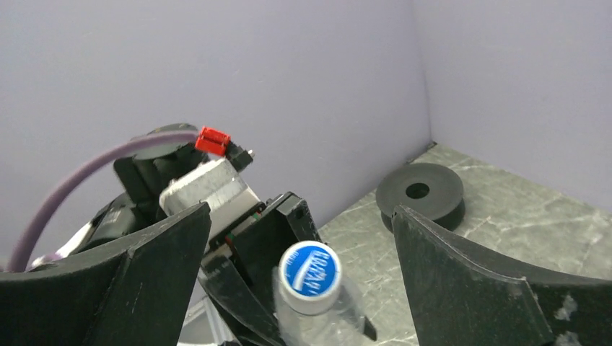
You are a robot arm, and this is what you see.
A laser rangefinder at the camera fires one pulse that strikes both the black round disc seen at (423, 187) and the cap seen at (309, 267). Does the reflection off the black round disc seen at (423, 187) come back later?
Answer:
yes
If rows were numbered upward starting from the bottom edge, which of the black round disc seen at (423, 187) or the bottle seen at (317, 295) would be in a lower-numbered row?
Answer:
the bottle
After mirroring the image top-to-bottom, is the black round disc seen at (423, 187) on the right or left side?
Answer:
right
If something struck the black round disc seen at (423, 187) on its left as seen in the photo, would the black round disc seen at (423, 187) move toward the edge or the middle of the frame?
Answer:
the edge
